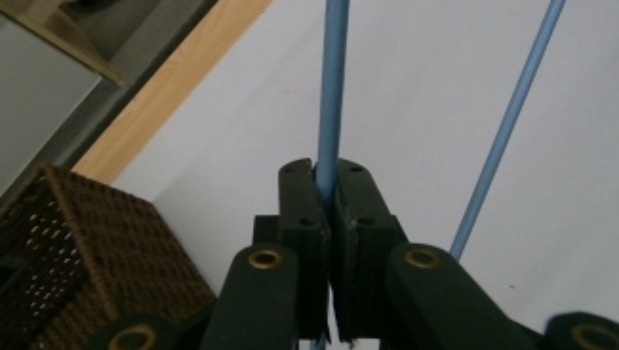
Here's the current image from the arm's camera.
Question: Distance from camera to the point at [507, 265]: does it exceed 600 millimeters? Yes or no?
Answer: No.

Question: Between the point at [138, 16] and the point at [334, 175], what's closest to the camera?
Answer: The point at [334, 175].

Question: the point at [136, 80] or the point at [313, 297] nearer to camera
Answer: The point at [313, 297].

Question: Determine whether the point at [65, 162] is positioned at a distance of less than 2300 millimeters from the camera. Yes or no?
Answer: Yes.

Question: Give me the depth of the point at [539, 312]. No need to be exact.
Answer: 258 millimeters.

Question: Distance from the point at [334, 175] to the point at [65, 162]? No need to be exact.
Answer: 1553 millimeters.

